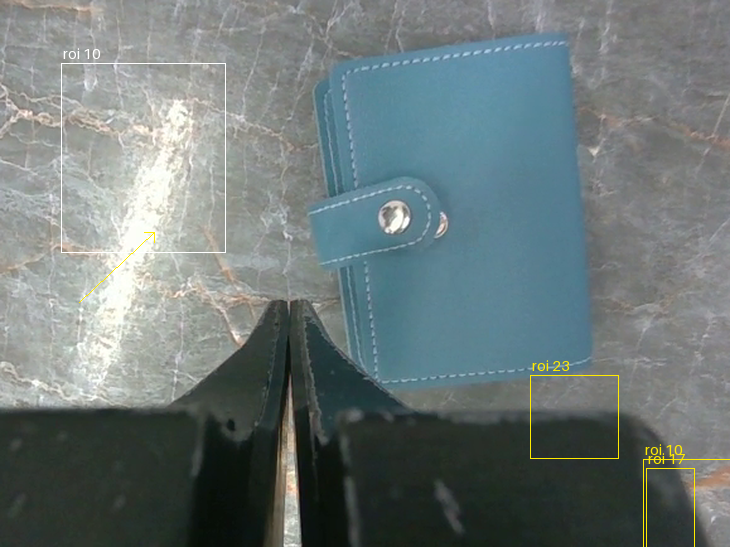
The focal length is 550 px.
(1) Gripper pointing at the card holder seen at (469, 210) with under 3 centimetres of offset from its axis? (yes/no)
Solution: No.
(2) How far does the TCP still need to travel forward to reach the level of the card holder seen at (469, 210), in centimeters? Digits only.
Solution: 3.2
